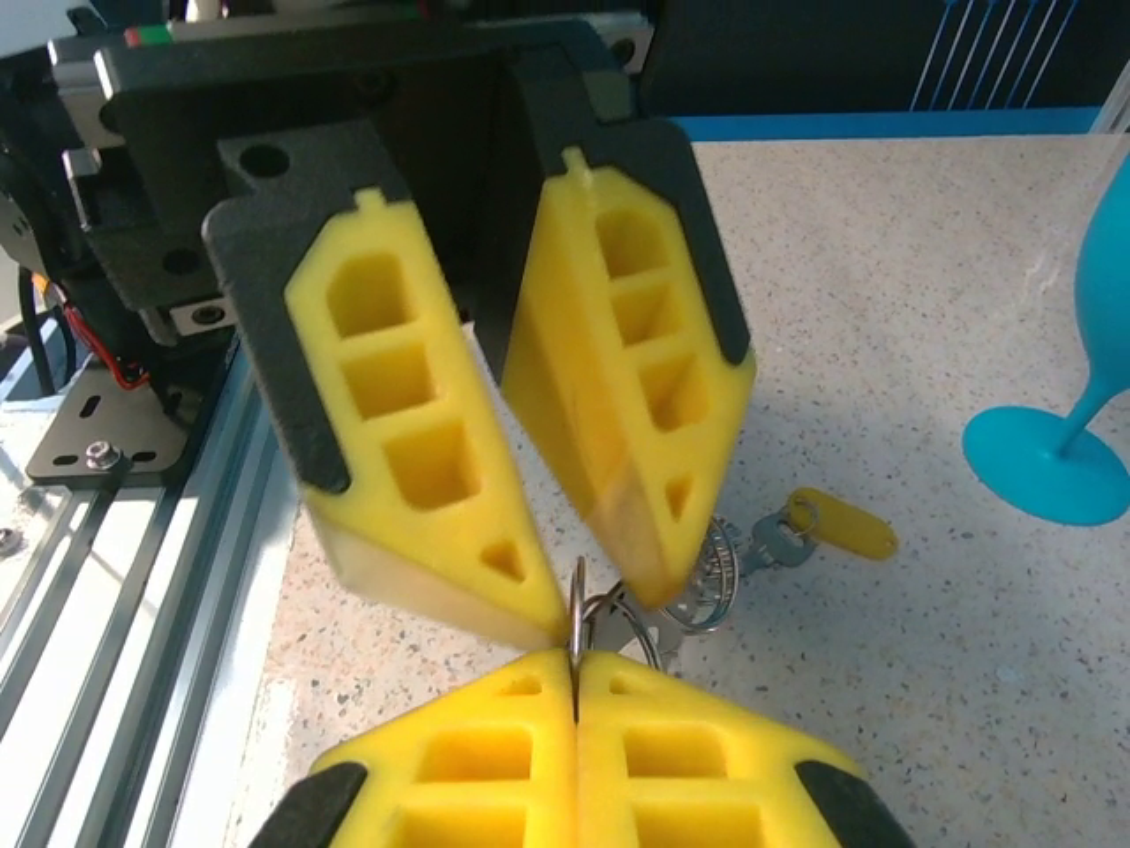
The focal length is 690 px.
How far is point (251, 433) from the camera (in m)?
0.35
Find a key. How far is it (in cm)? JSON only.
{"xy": [821, 516], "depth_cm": 30.4}
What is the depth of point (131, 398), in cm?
34.2
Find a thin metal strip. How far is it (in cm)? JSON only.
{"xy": [73, 742], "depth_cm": 24.0}
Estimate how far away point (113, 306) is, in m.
0.31
